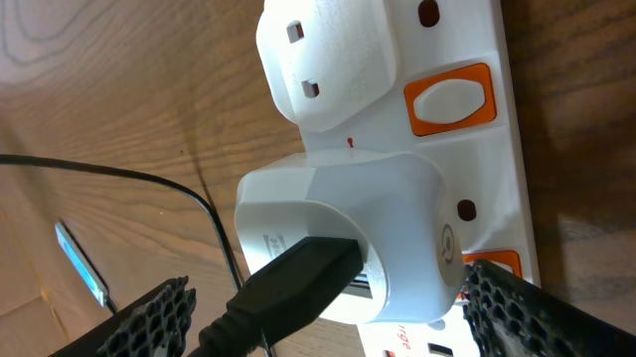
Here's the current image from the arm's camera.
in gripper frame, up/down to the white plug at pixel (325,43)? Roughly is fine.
Up by 0.07 meters

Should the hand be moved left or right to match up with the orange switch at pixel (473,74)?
Right

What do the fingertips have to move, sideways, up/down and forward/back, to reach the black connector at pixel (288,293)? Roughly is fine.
Left by 0.00 meters, up by 0.03 meters, back by 0.03 meters

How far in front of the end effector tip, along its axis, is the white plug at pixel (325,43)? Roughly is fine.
0.03 meters

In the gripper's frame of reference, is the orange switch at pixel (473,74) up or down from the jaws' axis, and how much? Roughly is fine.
Up by 0.06 meters

